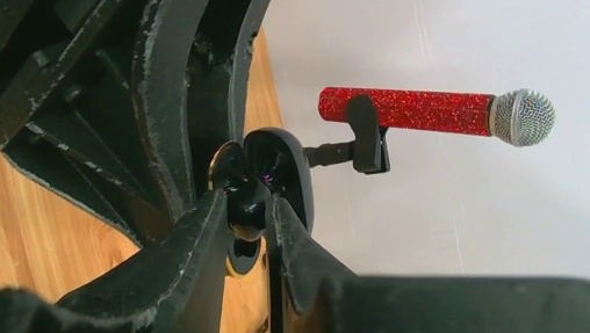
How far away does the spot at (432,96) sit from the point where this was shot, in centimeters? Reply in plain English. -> Maybe 48.9 centimetres.
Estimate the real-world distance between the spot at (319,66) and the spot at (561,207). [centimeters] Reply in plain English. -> Straight line: 35.8 centimetres.
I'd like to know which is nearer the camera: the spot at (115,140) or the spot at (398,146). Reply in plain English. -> Pretty sure it's the spot at (115,140).
